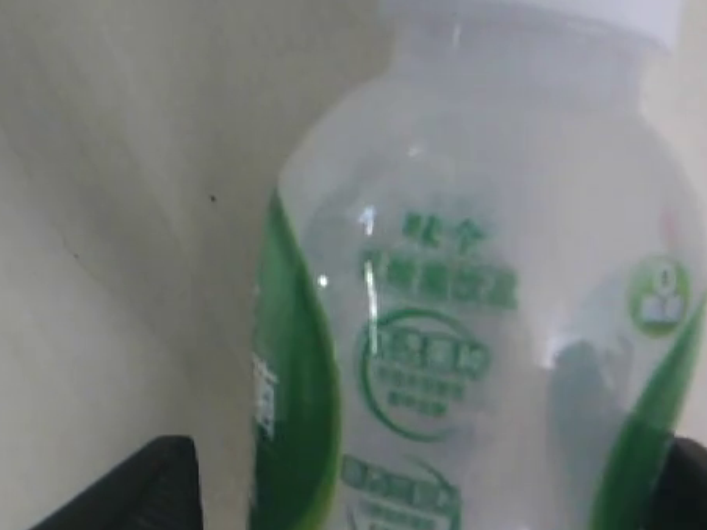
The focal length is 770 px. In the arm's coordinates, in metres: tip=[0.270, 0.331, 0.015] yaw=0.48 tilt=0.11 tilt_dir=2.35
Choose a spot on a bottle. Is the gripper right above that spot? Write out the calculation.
Bottle: pixel (394, 418)
Going straight down, the gripper lands at: (431, 495)
Error right in the image ≈ -0.005 m
Error up in the image ≈ 0.021 m
Image right, in the arm's axes = (cos(yaw), sin(yaw)) = (cos(0.48), sin(0.48)) = (0.887, 0.462)
Image up, in the arm's axes = (-sin(yaw), cos(yaw)) = (-0.462, 0.887)
Move = error right × image right + error up × image up = -0.005 × (0.887, 0.462) + 0.021 × (-0.462, 0.887) = (-0.014, 0.016) m
New position = tip + move = (0.270, 0.331) + (-0.014, 0.016) = (0.256, 0.347) m
Distance to move = √((-0.014)² + 0.016²) = 0.021 m
Lined up (within 0.02 m)? 0.021 ≥ 0.02, so no
